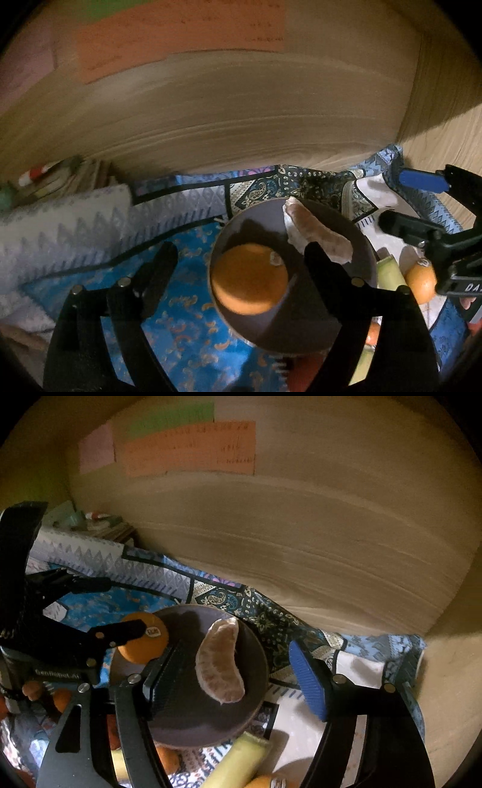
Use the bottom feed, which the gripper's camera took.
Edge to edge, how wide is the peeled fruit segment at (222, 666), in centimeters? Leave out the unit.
4.5
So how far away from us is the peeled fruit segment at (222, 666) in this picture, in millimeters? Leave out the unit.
196
